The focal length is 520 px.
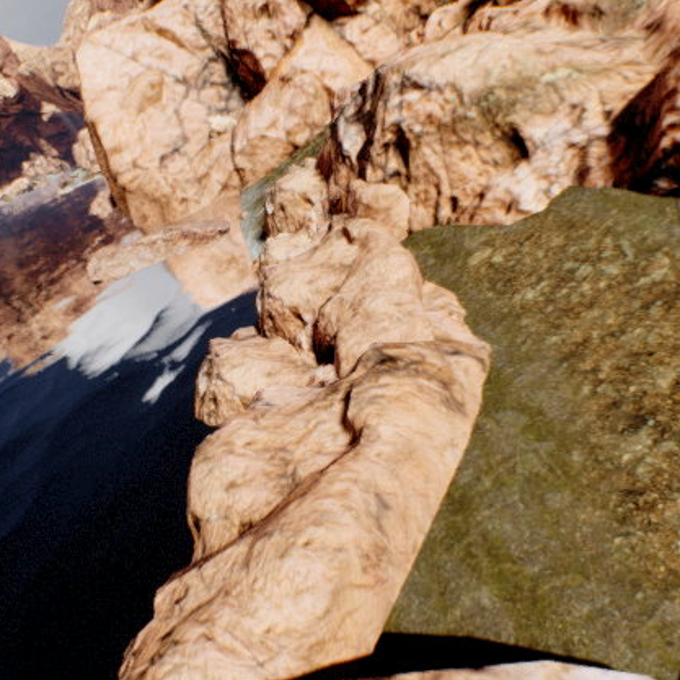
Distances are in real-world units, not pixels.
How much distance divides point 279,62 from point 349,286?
44.5 meters

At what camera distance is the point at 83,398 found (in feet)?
91.2

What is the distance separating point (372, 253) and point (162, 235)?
90.8ft

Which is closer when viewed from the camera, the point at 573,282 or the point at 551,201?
the point at 573,282

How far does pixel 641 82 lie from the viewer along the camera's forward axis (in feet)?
70.7

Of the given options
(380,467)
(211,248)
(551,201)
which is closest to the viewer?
(380,467)

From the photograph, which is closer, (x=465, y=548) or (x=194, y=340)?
(x=465, y=548)

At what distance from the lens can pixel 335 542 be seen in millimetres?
9882

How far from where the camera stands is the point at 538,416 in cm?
1515

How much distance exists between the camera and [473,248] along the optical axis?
2276 centimetres

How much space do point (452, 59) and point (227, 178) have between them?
34.7 meters

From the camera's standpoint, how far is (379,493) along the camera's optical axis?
1145cm

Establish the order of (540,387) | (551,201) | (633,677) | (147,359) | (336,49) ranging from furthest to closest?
1. (336,49)
2. (147,359)
3. (551,201)
4. (540,387)
5. (633,677)

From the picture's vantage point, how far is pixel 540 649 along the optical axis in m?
10.9

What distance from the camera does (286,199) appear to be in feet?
111

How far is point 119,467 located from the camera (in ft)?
71.5

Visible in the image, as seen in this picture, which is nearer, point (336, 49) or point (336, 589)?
point (336, 589)

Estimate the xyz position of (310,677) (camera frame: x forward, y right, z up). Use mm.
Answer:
(8896, -542, -5702)

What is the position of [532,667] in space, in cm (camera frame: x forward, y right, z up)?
(900, 306, -533)

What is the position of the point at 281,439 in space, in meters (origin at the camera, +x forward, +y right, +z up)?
(14.76, -1.73, -2.81)

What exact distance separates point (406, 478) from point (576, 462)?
438cm

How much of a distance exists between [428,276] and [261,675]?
17595mm

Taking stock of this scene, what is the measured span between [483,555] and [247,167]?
48346 millimetres
